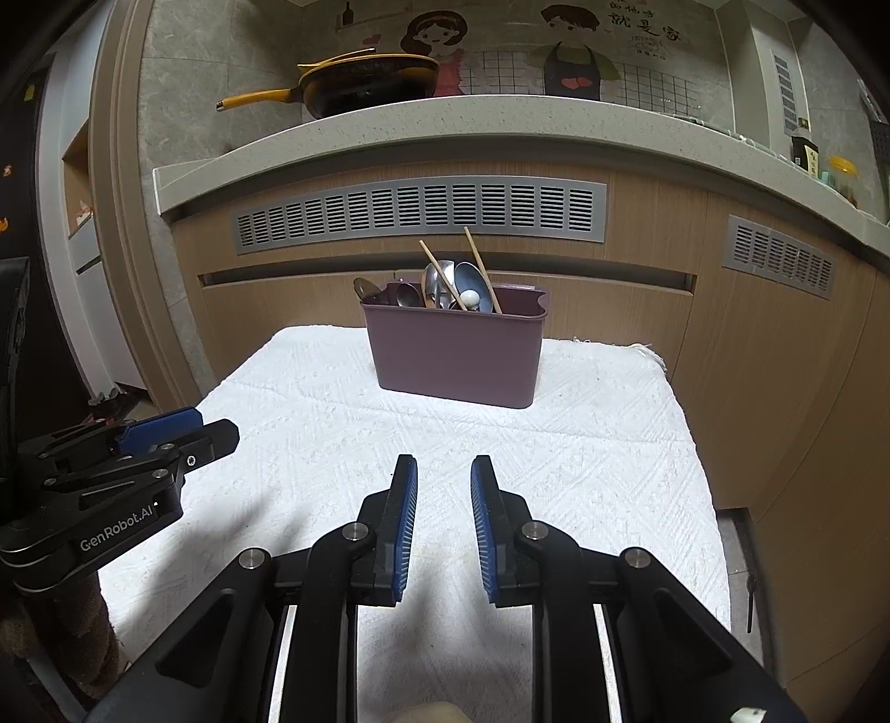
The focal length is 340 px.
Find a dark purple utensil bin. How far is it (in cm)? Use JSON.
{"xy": [477, 357], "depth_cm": 33.4}
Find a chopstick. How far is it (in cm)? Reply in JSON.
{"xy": [480, 265], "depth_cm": 36.2}
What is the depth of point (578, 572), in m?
0.062
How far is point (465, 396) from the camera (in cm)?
36.5
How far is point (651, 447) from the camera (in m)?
0.283
